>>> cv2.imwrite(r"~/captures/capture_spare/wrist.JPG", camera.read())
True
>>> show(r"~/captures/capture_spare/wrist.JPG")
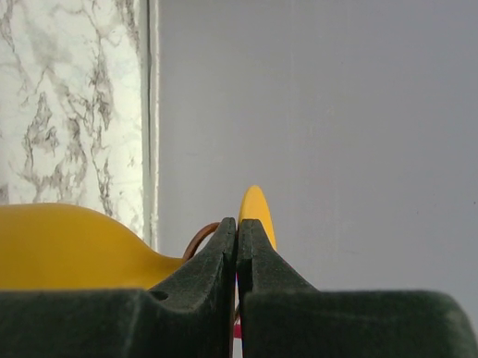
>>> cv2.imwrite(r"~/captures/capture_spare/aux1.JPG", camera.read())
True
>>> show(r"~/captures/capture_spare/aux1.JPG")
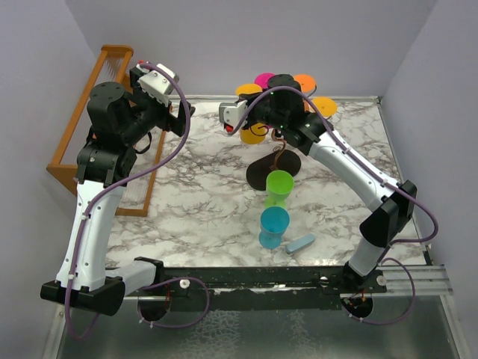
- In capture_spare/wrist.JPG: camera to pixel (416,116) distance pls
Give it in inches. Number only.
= 17
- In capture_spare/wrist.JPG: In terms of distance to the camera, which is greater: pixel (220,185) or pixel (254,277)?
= pixel (220,185)
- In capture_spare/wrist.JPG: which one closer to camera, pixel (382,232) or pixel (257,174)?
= pixel (382,232)
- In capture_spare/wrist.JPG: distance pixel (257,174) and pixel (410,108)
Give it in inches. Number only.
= 9
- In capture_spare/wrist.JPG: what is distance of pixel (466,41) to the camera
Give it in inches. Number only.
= 16
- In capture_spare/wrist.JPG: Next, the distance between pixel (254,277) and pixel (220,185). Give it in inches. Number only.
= 19
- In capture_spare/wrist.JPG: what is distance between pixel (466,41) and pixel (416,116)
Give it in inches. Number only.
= 4
